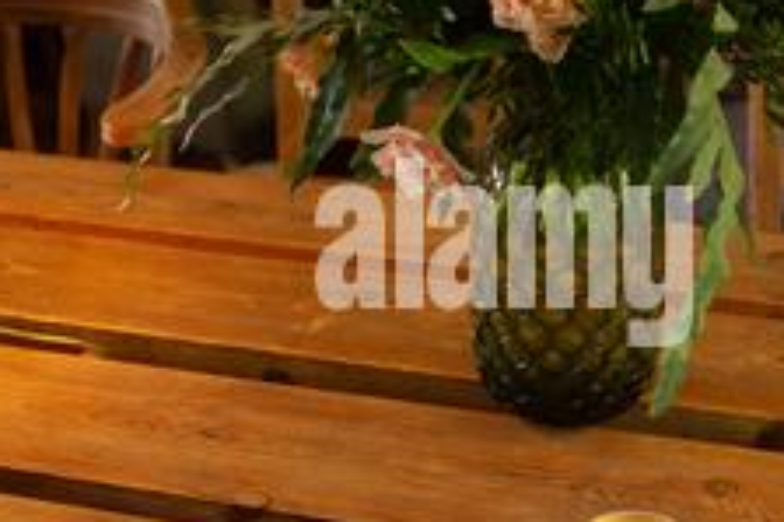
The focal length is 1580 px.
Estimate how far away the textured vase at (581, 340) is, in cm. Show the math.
Edge pixels: (498, 256), (652, 382)
Physical size ≈ 13.4 cm
Apparent size = sqrt((652 - 498)^2 + (382 - 256)^2) = 199 px
Depth = focal length * physical size / apparent size = 1580 * 13.4 / 199 = 106.4 cm
